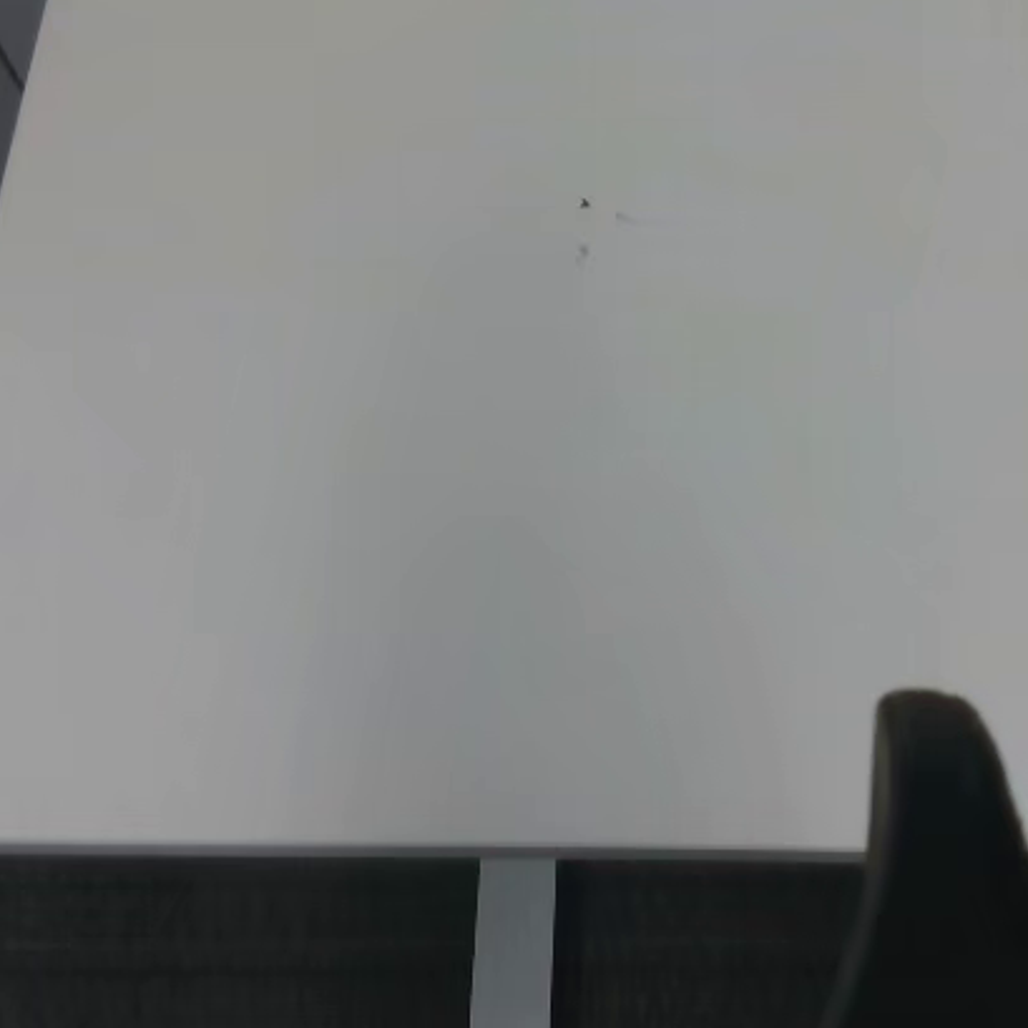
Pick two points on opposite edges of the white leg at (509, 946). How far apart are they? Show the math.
True span ~ 6.1 cm
Opposite edges: (475, 945), (551, 949)
Span in the image = sqrt((551 - 475)**2 + (949 - 945)**2) = 76 px
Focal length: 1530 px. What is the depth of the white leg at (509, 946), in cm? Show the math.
Distance from the camera = focal length * true span / span in the image = 1530 * 6.1 / 76 = 122.8 cm
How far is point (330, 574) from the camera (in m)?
0.513
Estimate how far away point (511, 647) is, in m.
0.498
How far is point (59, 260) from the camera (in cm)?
57.3
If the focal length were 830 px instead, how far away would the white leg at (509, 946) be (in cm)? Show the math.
Distance from the camera = focal length * true span / span in the image = 830 * 6.1 / 76 = 66.6 cm
